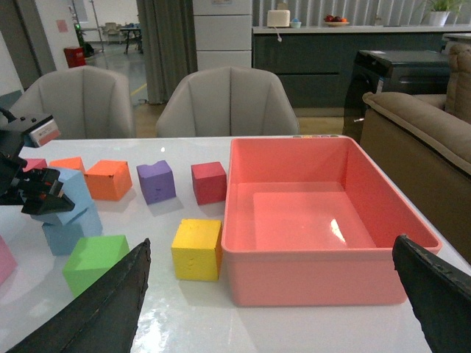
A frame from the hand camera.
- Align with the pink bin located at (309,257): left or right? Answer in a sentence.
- That's right.
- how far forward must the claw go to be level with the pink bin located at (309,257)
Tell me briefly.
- 6.4 inches or so.
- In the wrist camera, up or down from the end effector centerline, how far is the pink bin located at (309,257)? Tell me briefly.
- Around 6.6 inches down, I think.
